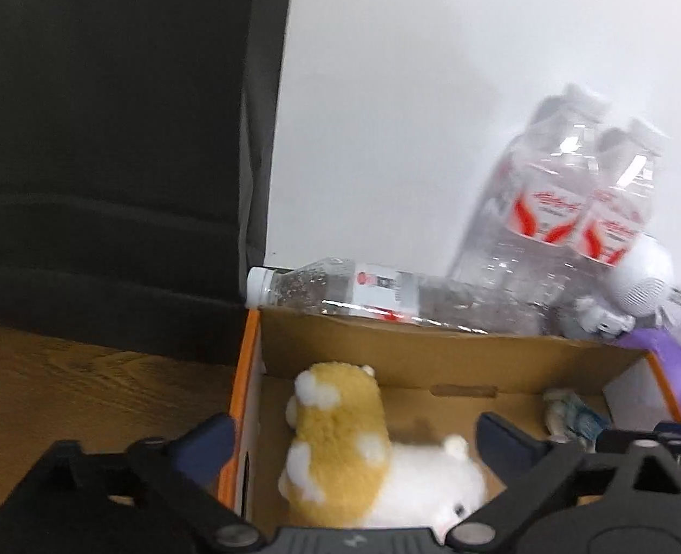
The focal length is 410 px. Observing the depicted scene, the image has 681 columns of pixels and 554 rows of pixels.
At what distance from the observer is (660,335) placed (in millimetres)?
285

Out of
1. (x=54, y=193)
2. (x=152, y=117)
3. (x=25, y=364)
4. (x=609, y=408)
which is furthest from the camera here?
(x=609, y=408)

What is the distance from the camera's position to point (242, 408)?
0.612ft

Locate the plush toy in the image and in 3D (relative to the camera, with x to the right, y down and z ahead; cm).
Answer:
(355,458), at (0.7, 9.1, 19.0)

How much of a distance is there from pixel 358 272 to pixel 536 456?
20.4cm

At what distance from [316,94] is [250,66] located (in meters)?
0.127

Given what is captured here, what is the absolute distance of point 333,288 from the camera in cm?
26.8

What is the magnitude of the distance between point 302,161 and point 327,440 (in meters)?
0.211

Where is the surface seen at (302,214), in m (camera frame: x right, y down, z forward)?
(-0.033, -0.054, 0.347)

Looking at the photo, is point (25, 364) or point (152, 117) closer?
point (152, 117)

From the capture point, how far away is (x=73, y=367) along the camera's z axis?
0.251 metres

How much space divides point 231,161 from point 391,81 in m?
0.144

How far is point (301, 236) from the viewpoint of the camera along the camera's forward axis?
0.363m

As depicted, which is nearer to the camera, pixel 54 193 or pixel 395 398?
pixel 54 193

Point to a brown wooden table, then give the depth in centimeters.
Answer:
(35, 388), 23.0 centimeters

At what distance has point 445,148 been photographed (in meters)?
0.296

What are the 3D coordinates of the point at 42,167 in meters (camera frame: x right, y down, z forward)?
(-0.171, -0.067, 0.181)

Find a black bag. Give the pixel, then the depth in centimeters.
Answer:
(89, 143), 17.5 centimeters

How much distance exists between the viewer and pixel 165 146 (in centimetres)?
17.7

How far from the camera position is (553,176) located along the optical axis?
251mm
